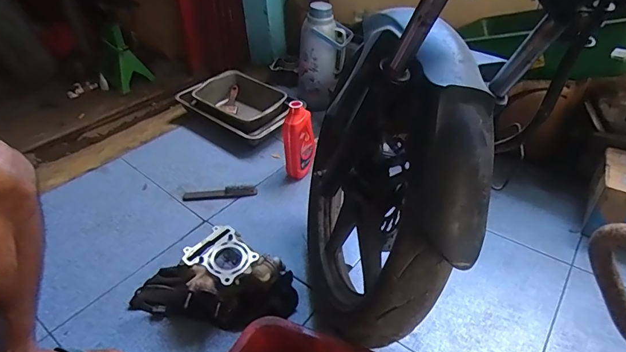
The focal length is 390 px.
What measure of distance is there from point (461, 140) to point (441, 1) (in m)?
0.150

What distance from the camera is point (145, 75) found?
175.9 cm

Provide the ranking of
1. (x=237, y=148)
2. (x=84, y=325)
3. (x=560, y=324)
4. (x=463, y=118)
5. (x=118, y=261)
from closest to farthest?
1. (x=463, y=118)
2. (x=560, y=324)
3. (x=84, y=325)
4. (x=118, y=261)
5. (x=237, y=148)

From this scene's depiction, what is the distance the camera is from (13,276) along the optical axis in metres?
0.615

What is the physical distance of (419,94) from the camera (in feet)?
1.567

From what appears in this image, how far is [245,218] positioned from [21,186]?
553mm

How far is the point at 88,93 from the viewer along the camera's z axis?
5.891ft

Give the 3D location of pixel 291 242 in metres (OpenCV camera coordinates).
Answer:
(-0.051, 0.160, 0.957)

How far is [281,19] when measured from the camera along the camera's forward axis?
172.6 cm

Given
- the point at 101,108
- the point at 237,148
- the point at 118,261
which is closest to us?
the point at 118,261

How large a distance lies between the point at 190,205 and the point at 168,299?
12.46 inches

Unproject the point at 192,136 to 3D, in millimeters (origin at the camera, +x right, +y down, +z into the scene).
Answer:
(-414, -138, 1367)

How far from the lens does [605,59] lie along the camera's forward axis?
3.154ft

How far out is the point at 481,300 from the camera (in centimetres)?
83.3

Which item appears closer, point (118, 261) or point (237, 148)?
point (118, 261)

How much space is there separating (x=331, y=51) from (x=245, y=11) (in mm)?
600

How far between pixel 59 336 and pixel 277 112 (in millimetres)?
857

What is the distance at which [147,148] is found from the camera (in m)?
1.333

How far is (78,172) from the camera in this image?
123.2 centimetres

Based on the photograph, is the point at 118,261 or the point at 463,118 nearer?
the point at 463,118

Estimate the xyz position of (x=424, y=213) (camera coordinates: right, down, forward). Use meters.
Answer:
(0.129, 0.043, 0.451)

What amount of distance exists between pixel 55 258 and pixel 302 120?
0.703 m
